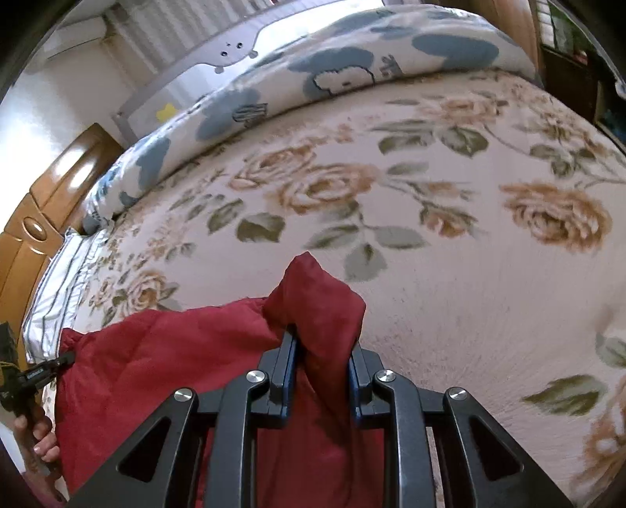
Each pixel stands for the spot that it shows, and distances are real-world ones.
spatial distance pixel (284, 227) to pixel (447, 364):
24.0 cm
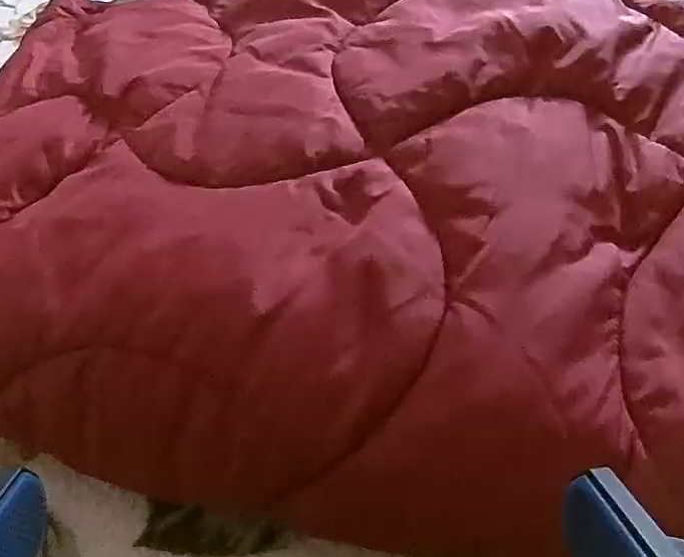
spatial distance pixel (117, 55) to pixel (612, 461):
31.1 cm
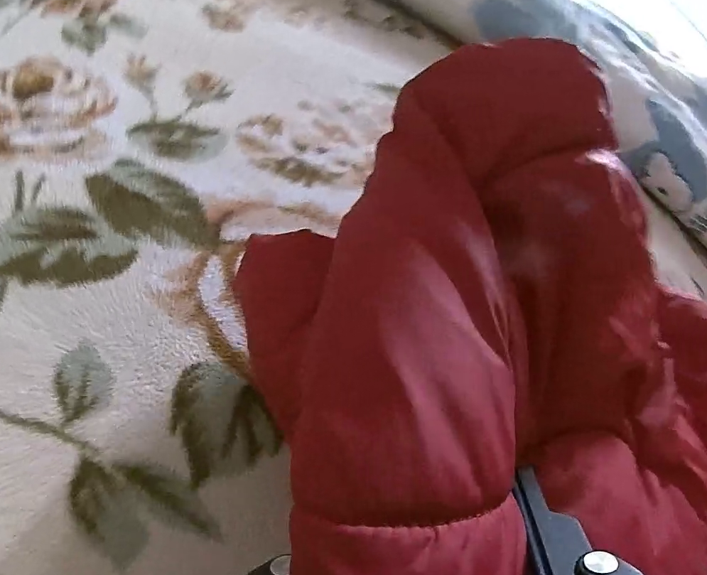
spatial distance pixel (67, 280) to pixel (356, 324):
12.7 cm
